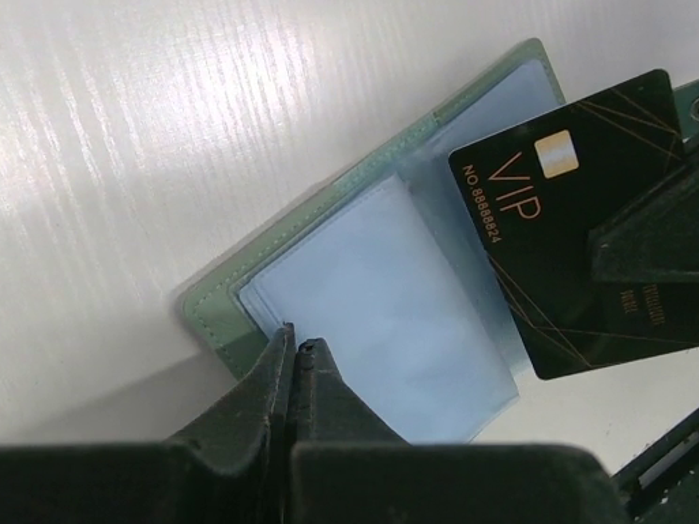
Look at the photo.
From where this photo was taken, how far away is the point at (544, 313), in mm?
171 millimeters

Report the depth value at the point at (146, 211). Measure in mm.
141 millimeters

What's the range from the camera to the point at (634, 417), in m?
0.255 meters

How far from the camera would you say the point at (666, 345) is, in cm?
16.3 centimeters

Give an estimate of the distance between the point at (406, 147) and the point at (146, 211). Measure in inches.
3.3 inches

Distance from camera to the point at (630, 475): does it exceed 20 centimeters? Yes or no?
Yes

